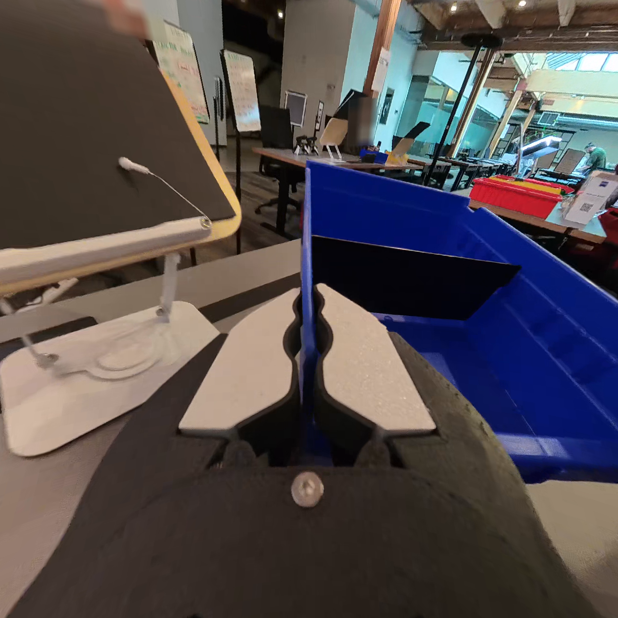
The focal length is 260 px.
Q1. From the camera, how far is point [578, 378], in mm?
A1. about 180 mm

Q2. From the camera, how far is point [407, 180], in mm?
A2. about 3835 mm

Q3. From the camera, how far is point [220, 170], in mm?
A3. about 343 mm

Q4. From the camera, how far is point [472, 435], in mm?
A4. about 62 mm

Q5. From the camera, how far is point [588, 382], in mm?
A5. about 175 mm

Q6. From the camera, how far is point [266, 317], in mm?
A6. about 102 mm

